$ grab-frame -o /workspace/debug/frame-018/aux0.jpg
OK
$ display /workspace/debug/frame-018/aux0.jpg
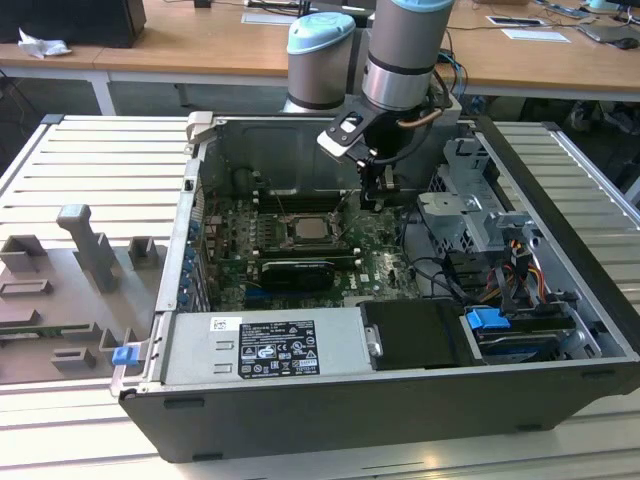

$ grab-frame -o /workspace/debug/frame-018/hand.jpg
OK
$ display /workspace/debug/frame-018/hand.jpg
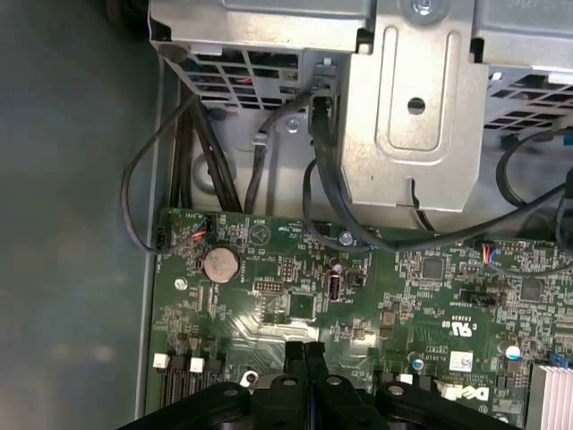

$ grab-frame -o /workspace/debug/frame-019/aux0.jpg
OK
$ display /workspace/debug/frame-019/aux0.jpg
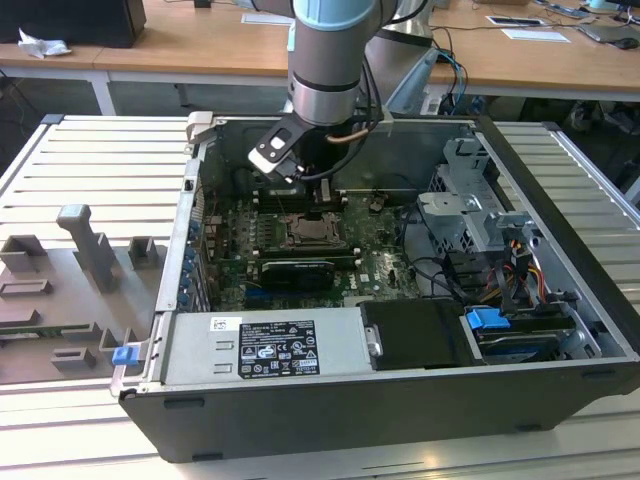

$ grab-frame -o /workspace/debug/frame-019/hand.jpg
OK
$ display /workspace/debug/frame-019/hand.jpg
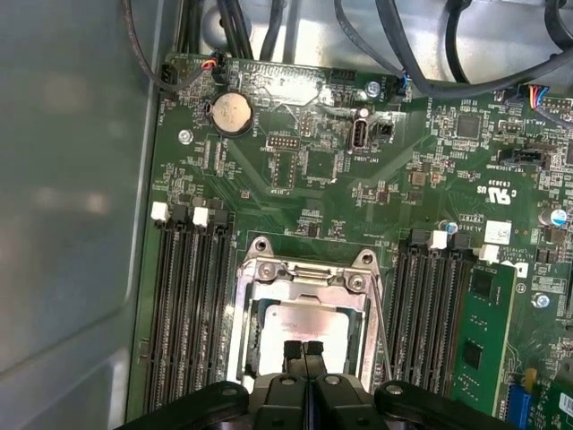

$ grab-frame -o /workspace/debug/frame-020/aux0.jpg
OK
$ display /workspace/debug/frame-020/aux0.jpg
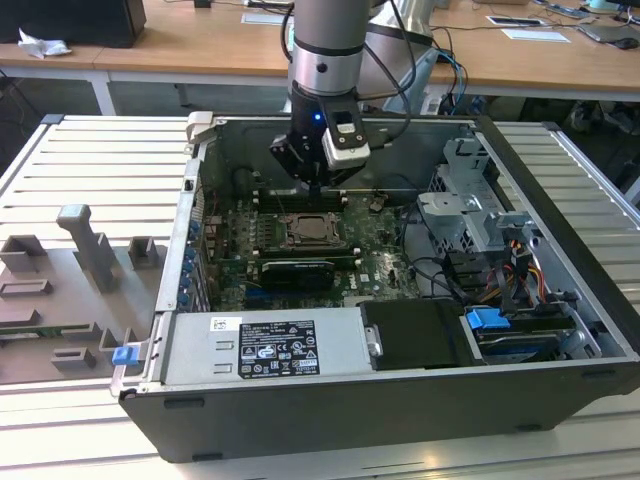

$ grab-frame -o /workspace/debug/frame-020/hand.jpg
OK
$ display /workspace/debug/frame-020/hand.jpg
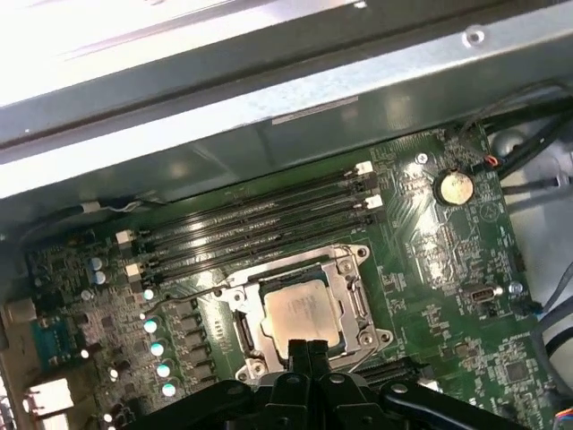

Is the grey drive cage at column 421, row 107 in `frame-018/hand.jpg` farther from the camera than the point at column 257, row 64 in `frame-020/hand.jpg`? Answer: yep
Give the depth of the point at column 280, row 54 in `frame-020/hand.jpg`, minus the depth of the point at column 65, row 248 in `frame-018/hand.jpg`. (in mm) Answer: -54
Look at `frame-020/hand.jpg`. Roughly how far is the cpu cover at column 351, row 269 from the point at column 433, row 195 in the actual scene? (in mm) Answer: 70
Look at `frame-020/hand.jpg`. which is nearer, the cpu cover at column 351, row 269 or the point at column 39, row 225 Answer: point at column 39, row 225
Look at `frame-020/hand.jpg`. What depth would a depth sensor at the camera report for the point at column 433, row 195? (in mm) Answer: 223
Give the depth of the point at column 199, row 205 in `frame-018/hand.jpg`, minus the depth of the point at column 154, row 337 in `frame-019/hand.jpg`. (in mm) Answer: 37
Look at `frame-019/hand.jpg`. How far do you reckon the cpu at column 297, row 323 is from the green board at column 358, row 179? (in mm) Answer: 80
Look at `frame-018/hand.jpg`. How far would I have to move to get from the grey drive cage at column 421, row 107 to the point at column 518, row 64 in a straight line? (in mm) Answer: 38
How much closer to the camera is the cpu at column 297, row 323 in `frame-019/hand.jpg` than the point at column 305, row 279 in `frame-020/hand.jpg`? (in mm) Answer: 41
